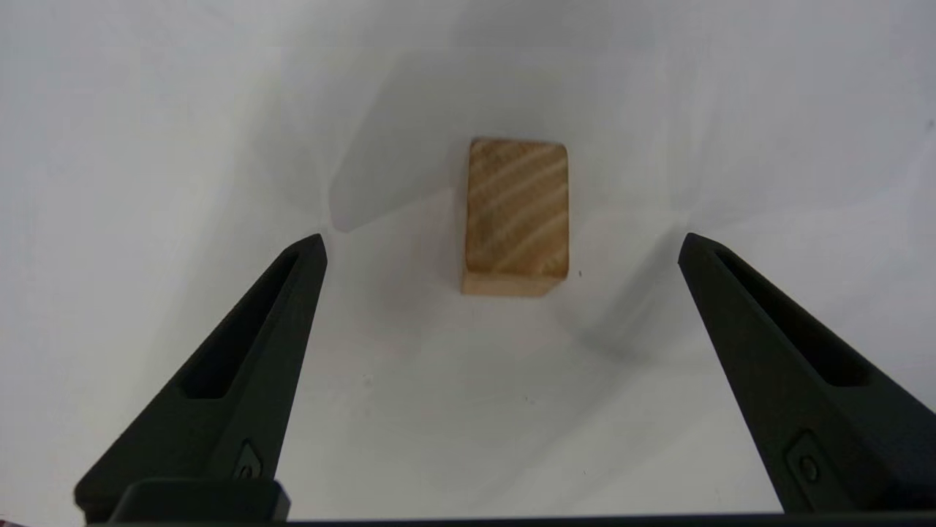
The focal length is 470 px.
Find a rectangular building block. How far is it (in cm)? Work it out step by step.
Location: (518, 169)
Endpoints: (467, 215), (568, 221)
Size in the image = sqrt((568 - 467)**2 + (221 - 215)**2) = 101 px
Real size ~ 2.5 cm
Depth = focal length * real size / size in the image = 470 * 2.5 / 101 = 11.6 cm
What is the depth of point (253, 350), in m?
0.083
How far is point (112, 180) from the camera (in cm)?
12.6
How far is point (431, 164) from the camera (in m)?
0.124
